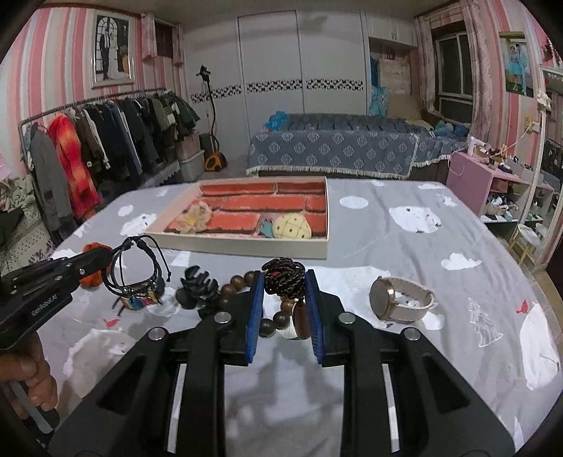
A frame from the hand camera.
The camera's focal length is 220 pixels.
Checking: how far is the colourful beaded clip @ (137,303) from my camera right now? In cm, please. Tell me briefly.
The colourful beaded clip @ (137,303) sits 23.6cm from the camera.
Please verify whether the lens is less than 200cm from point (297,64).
no
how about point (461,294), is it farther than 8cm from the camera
yes
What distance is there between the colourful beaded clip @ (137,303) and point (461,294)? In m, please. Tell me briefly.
distance from the colourful beaded clip @ (137,303) to point (461,294) is roughly 0.441m
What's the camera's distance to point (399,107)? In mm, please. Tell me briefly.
The distance between the lens and point (399,107) is 2792mm.
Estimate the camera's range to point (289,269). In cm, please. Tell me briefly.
The distance between the lens and point (289,269) is 13.2cm.
